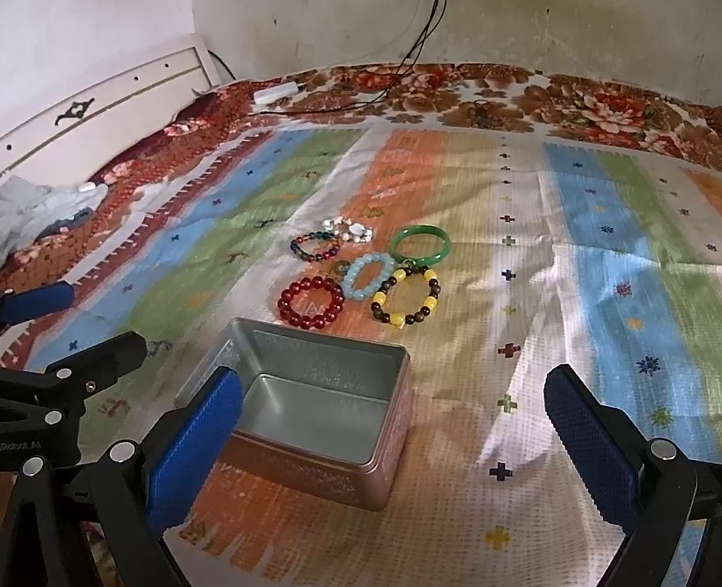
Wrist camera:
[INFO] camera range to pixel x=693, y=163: 590 millimeters
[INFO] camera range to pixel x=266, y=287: 413 millimeters
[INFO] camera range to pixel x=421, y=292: 385 millimeters
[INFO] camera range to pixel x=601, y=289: 354 millimeters
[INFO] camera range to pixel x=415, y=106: 858 millimeters
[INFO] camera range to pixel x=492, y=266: 398 millimeters
